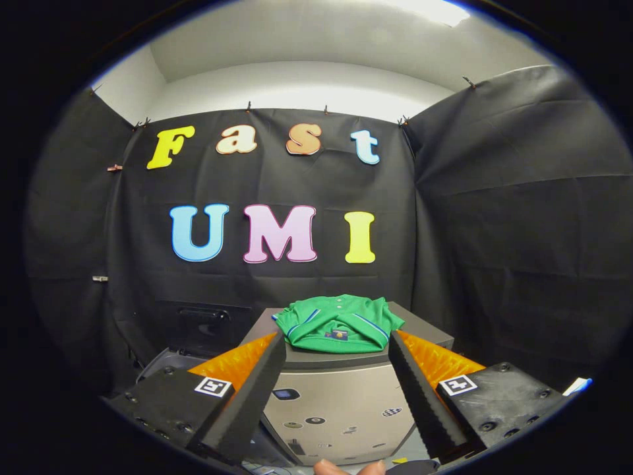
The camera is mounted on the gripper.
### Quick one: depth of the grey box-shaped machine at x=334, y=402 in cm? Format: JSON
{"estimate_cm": 27.4}

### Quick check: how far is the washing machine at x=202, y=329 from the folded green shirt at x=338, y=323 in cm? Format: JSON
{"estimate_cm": 47.0}

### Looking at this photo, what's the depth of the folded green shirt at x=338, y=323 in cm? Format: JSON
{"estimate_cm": 37.2}

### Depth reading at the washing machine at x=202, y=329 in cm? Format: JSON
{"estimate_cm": 55.8}

